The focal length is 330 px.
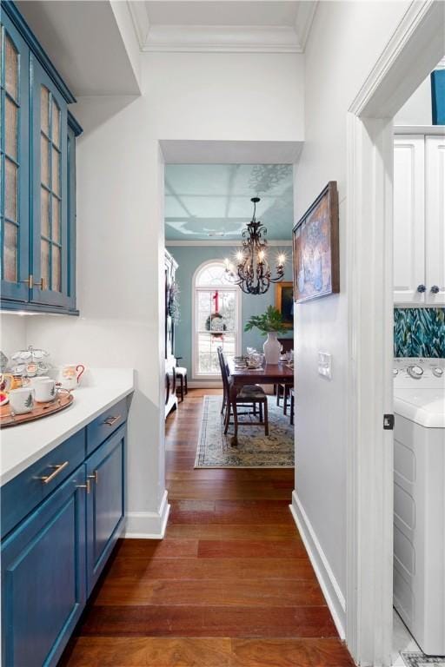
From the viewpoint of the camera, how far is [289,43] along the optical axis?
2.05 m

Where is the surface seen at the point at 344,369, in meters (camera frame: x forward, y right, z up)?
(1.42, 0.53, -0.16)

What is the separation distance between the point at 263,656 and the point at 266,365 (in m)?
2.95

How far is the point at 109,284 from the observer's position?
2.06 metres

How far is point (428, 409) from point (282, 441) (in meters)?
2.57

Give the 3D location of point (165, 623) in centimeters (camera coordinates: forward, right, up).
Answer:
(147, -26, -131)

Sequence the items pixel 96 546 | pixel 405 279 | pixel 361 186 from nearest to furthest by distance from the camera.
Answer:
pixel 361 186 → pixel 96 546 → pixel 405 279

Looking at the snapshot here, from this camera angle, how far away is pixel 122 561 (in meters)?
1.86

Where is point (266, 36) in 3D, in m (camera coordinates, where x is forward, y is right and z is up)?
(2.04, 0.27, 1.85)

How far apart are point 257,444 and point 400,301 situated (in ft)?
7.92

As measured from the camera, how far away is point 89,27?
1.55 metres

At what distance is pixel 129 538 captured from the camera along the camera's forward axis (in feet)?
6.73

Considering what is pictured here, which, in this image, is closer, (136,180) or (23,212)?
(23,212)

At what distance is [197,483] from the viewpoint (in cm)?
273

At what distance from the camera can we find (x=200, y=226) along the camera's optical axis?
19.4 feet

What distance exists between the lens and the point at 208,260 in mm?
6879

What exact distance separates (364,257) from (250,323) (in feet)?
8.93

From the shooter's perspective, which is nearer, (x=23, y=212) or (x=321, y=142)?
(x=23, y=212)

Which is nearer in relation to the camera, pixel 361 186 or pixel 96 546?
pixel 361 186

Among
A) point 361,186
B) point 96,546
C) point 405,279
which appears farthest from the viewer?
point 405,279

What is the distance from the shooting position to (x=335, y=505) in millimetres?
1538

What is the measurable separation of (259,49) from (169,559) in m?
3.13

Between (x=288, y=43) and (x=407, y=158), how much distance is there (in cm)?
110
